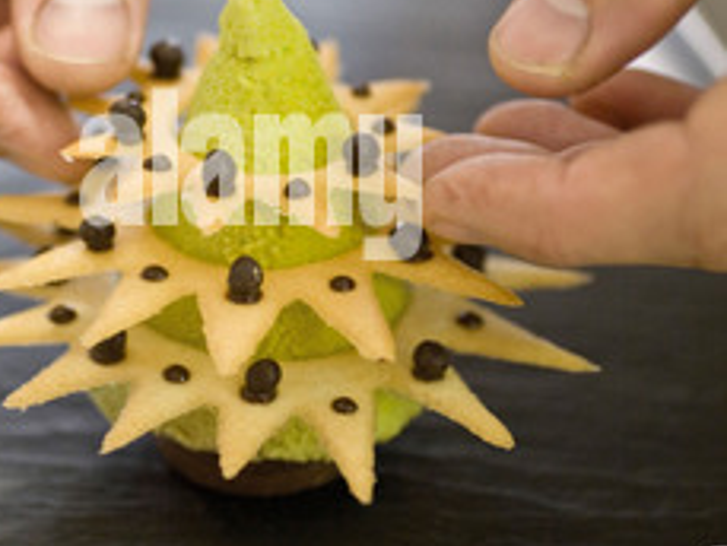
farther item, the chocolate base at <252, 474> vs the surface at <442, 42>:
the surface at <442, 42>
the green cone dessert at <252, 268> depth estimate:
39 centimetres
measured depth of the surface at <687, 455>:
44 centimetres
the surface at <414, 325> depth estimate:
42 centimetres
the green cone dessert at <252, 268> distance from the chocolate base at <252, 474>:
5 centimetres
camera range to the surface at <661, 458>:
44 centimetres
